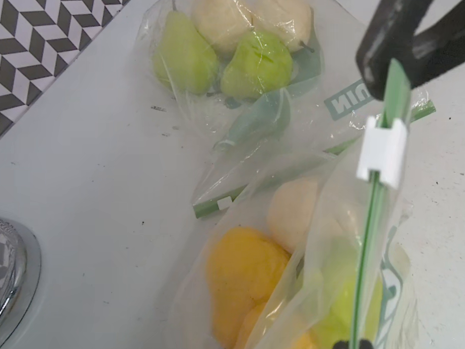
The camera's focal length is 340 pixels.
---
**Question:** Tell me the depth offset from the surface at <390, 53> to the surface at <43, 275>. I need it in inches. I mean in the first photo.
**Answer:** 12.3 inches

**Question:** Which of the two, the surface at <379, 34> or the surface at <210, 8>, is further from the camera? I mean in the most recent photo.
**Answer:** The surface at <210, 8>

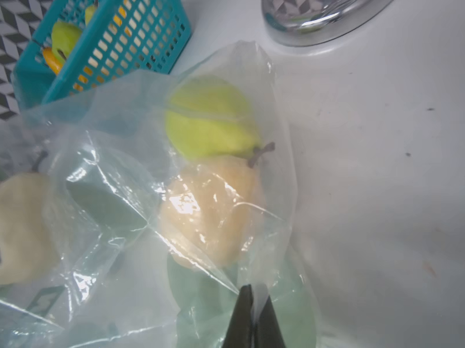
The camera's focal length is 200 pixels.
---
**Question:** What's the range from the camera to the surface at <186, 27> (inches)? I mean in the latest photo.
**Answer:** 11.5 inches

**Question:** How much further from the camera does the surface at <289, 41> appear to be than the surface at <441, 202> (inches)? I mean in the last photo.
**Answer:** 3.5 inches

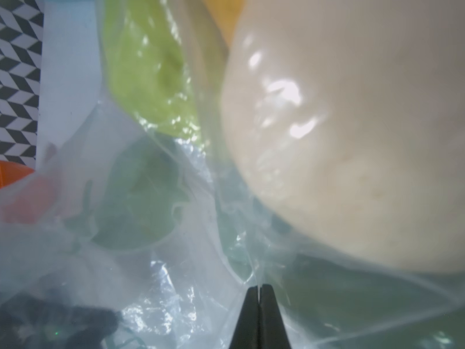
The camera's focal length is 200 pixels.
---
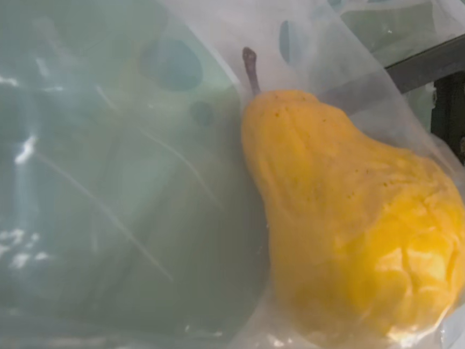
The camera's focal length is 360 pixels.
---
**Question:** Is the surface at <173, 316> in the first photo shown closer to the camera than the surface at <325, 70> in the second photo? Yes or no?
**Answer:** No

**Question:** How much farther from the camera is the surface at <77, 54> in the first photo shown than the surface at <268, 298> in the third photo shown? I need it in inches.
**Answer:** 18.5 inches

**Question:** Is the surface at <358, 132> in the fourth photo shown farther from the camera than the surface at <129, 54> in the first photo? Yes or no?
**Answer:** No

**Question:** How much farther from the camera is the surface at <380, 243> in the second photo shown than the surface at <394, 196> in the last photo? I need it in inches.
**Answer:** 1.3 inches

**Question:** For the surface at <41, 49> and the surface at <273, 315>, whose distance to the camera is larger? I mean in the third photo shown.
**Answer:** The surface at <41, 49>

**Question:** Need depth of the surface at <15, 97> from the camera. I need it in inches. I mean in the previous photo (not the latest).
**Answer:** 16.3 inches

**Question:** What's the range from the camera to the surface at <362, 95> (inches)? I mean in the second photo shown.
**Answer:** 6.2 inches

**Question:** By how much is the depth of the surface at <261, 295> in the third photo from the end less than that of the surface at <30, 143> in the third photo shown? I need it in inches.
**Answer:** 14.3 inches

